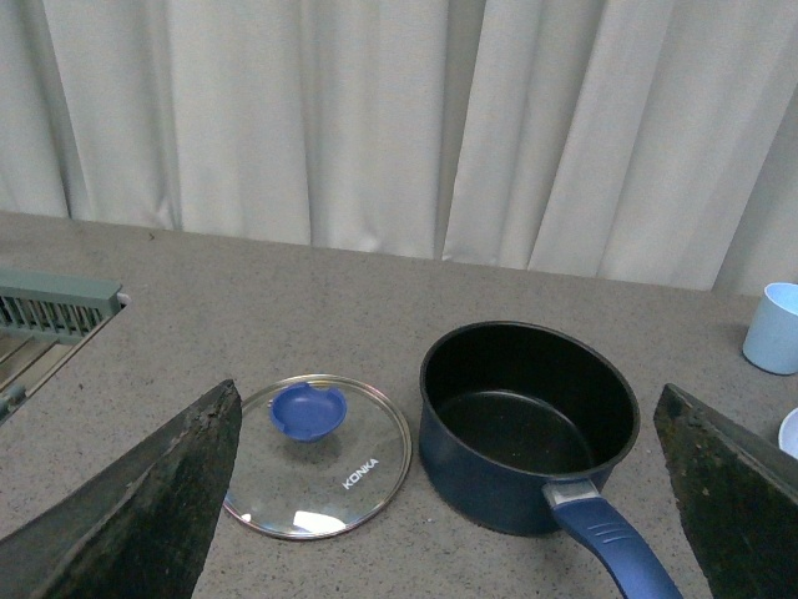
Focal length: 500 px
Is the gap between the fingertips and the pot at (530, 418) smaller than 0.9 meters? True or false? true
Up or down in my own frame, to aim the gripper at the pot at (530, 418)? down
